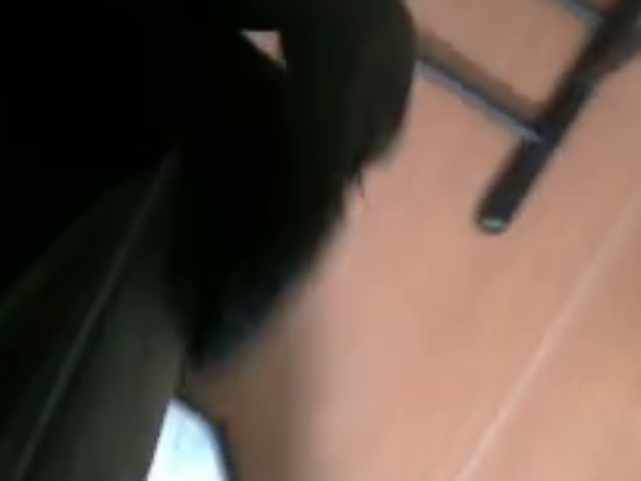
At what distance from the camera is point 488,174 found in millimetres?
1218

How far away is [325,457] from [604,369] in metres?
0.349

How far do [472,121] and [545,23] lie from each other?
0.152 metres

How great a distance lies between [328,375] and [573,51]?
0.489 meters

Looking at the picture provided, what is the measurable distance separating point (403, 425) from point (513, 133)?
372 millimetres

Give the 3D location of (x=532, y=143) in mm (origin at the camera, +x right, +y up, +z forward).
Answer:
(252, 114, 1187)

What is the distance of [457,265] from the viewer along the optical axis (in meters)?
1.213

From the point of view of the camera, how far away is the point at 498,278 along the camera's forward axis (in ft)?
3.979

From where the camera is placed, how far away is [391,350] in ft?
3.968

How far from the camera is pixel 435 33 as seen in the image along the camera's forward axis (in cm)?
122.5

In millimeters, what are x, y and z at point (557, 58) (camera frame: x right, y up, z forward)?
(291, 222, 1224)

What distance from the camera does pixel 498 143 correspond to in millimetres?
1220

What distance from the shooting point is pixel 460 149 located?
1220mm

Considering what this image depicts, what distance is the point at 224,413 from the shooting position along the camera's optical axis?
120.7 cm

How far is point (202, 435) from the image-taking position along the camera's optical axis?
95.1 centimetres

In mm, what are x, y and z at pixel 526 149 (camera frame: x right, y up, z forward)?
(245, 107, 1191)
